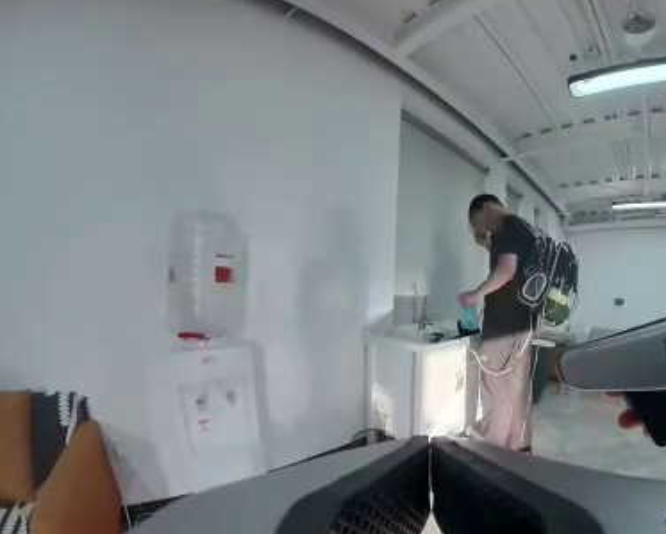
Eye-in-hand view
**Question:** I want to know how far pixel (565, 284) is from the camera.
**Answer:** Around 92.6 centimeters.

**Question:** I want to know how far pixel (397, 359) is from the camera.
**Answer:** Around 138.4 centimeters.

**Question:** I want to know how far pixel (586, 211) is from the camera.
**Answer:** Around 329.2 centimeters.

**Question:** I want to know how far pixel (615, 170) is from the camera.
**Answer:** Around 232.3 centimeters.

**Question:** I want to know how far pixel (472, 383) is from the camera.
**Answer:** Around 142.2 centimeters.

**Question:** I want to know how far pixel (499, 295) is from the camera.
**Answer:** Around 121.0 centimeters.

